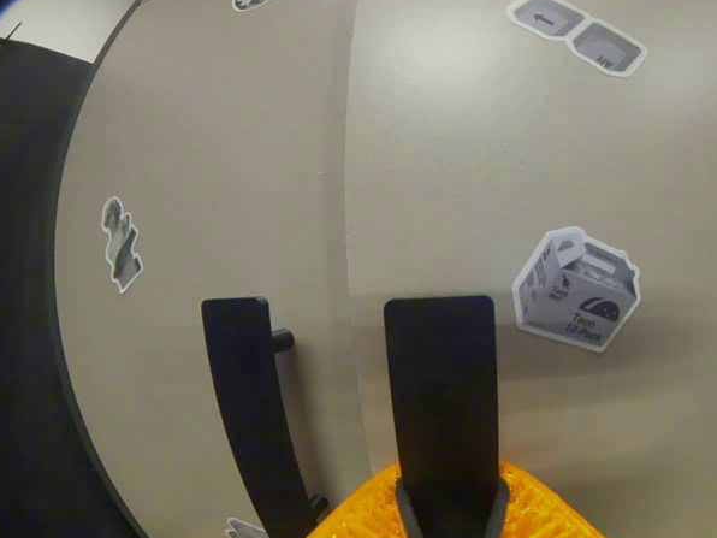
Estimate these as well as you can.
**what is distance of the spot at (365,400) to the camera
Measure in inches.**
around 5.6 inches

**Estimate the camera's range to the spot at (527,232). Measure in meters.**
around 0.126 meters

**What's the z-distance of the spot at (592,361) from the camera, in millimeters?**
around 116 millimeters

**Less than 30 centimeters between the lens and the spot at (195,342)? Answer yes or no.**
yes

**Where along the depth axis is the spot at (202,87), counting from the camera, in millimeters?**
around 184 millimeters

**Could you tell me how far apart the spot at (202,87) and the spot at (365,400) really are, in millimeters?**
around 202 millimeters

